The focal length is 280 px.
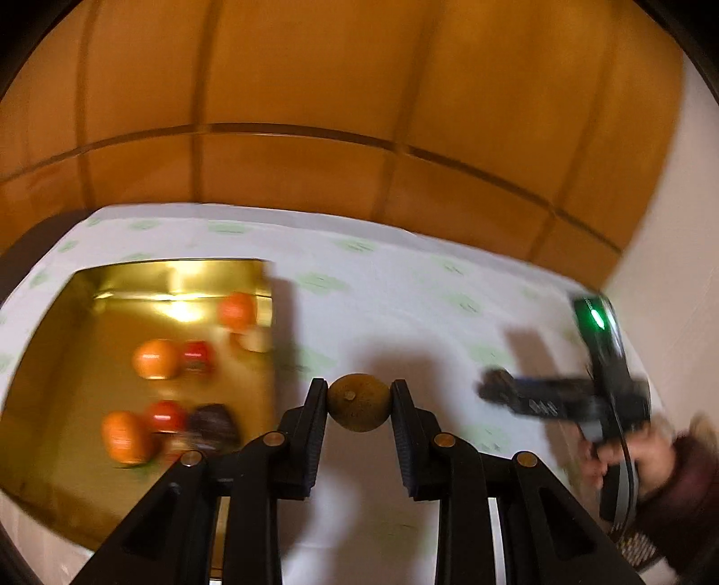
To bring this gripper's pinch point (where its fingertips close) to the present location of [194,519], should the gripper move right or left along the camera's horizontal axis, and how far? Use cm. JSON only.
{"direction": "left", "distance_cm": 3.9}

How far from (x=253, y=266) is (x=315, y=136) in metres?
0.293

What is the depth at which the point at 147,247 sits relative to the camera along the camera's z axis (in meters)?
0.330

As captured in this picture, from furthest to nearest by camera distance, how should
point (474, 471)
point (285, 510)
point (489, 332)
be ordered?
point (489, 332), point (285, 510), point (474, 471)

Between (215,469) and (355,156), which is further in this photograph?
(355,156)

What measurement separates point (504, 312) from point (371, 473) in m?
0.329

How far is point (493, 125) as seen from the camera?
1.209 feet

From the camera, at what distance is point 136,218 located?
0.387 meters

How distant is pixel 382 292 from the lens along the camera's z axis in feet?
1.171

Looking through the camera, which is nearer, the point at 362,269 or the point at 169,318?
the point at 169,318

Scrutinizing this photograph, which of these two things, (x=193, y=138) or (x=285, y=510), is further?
(x=193, y=138)

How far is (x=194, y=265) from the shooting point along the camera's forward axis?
0.255 meters

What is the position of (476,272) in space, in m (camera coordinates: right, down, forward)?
(0.215, -0.074, 0.462)

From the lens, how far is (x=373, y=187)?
1.555ft

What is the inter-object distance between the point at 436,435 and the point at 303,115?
0.491m

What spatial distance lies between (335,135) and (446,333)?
36.9cm

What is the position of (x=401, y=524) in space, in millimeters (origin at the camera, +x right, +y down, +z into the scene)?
(34, 161, 163)

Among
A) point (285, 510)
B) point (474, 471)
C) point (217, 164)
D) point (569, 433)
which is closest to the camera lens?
point (474, 471)

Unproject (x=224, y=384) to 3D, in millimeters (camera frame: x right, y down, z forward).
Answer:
(-118, 63, 218)

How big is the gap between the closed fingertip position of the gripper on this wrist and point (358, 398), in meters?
0.024

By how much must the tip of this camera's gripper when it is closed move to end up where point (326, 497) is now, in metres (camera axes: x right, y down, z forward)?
(-0.022, 0.102, 0.040)

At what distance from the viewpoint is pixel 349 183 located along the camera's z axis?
468 millimetres

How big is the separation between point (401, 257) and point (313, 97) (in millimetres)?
315

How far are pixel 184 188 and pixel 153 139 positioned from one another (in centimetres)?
14.0

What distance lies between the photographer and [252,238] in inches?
15.24

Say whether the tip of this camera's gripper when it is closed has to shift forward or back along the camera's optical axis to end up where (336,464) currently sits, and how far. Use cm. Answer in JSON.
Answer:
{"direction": "forward", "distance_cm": 6.1}

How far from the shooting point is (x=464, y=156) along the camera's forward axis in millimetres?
420
